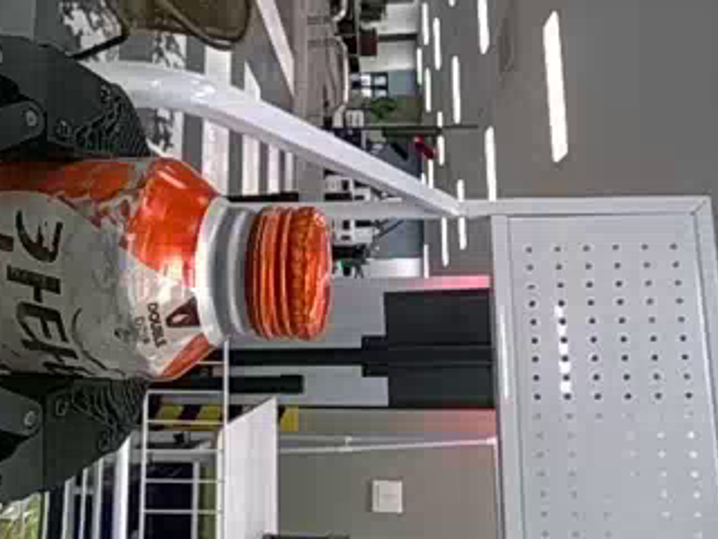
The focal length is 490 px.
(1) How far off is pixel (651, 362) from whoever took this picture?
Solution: 0.43 meters
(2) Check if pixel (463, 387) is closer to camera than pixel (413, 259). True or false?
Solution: true
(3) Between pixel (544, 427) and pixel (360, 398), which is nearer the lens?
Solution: pixel (544, 427)
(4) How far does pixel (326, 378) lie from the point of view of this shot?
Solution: 2.12 meters
